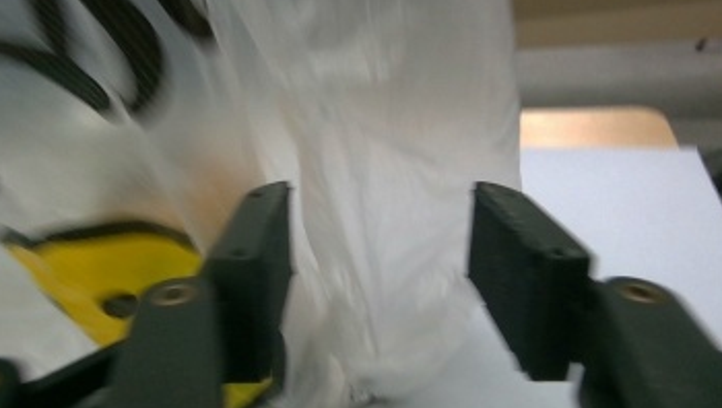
**Question:** Tell me whether the spot at (597, 52) is closer to the camera than the spot at (679, 240).
**Answer:** No

**Question:** farther from camera: the spot at (584, 161) than the spot at (248, 341)?
**Answer:** Yes

**Question:** Tell me how far into the scene the spot at (613, 60) sits, measured from the camera. No need to be exact. Don't use digits.
**Answer:** One hundred ninety-four centimetres

**Question:** Please determine whether the spot at (522, 27) is closer to the camera than the spot at (238, 332).
**Answer:** No

**Question:** Roughly how far is the spot at (248, 341) from the spot at (679, 240) in the actual scene? No need to be exact. Don't use digits.
**Answer:** Twenty-eight centimetres

